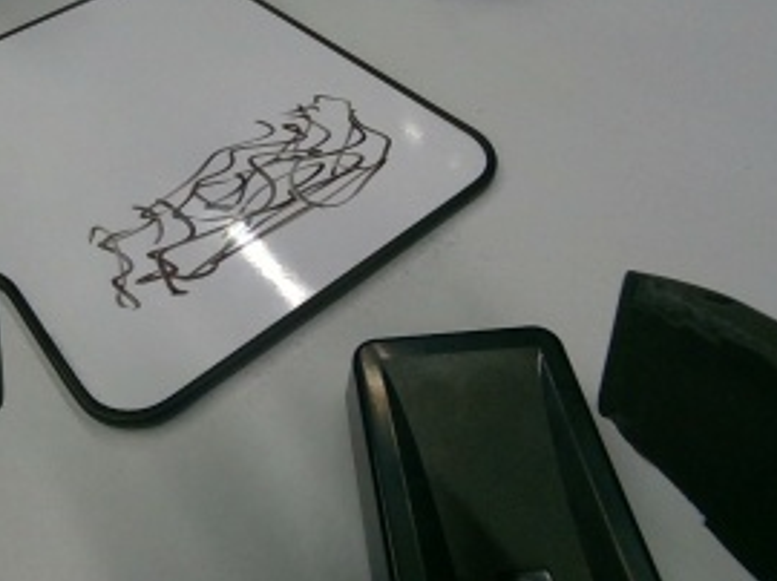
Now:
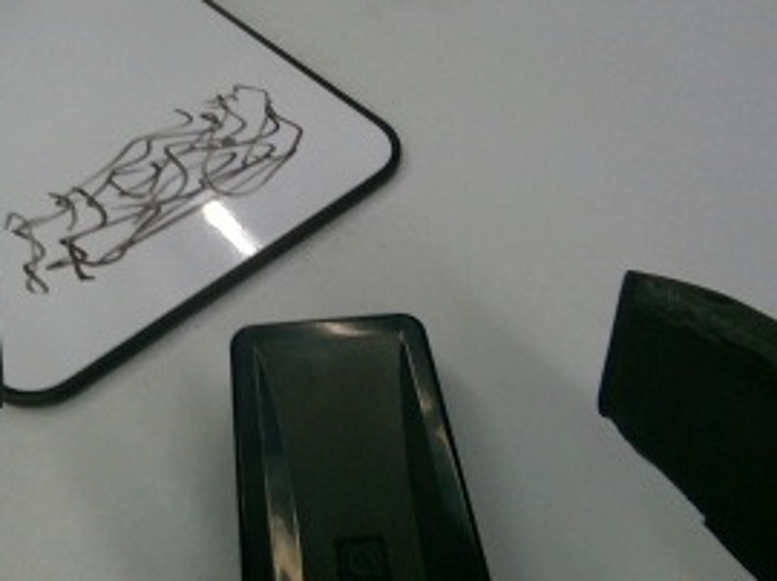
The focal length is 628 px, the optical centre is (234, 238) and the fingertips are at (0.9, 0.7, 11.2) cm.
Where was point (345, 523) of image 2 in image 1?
[502, 548]
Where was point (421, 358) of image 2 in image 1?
[562, 373]
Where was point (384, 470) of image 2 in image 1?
[539, 494]
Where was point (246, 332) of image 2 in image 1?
[367, 346]
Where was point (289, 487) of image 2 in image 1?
[435, 509]
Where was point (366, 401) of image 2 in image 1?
[510, 419]
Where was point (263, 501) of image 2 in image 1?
[408, 523]
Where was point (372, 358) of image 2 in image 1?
[510, 373]
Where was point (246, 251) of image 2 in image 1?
[343, 264]
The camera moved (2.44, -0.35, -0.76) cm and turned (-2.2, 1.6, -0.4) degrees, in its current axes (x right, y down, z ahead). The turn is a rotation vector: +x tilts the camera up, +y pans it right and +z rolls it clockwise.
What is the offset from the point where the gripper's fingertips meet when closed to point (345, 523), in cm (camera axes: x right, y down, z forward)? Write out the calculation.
Match in image 1: (502, 548)
Lens distortion: small
Without the rotation = (502, 548) rotated by (2.2, -1.6, 0.4) degrees = (475, 517)
Parallax in x = 475 - 345 = 130 px
Pixels from centre = 475 - 234 = 241 px
Depth = (focal length × move right - pixels from centre × move ahead) / parallax = (628 × 2.44 - 241 × (-0.76)) / 130 = (1532.32 - (-183.16)) / 130 = 1715.48 / 130 = 13.2 cm
Right of the camera = (x - centre x) × depth / focal length = (345 - 234) × 13.2 / 628 = 2.3 cm
Down from the camera = (y - centre y) × depth / focal length = (523 - 238) × 13.2 / 628 = 6.0 cm
Offset = (right, down, depth) - fingertips = (2.3, 6.0, 13.2) - (0.9, 0.7, 11.2) = (1.4, 5.3, 2.0) cm
Would the fingertips close on that exact spot? no
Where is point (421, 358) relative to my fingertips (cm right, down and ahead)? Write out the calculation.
Match in image 1: (562, 373)
Lens distortion: small
Without the rotation = (562, 373) rotated by (2.2, -1.6, 0.4) degrees = (537, 348)
Parallax in x = 537 - 421 = 116 px
Pixels from centre = 537 - 234 = 303 px
Depth = (focal length × move right - pixels from centre × move ahead) / parallax = (628 × 2.44 - 303 × (-0.76)) / 116 = (1532.32 - (-230.28)) / 116 = 1762.6 / 116 = 15.2 cm
Right of the camera = (x - centre x) × depth / focal length = (421 - 234) × 15.2 / 628 = 4.5 cm
Down from the camera = (y - centre y) × depth / focal length = (358 - 238) × 15.2 / 628 = 2.9 cm
Offset = (right, down, depth) - fingertips = (4.5, 2.9, 15.2) - (0.9, 0.7, 11.2) = (3.6, 2.2, 4.0) cm
Would the fingertips close on that exact spot? no
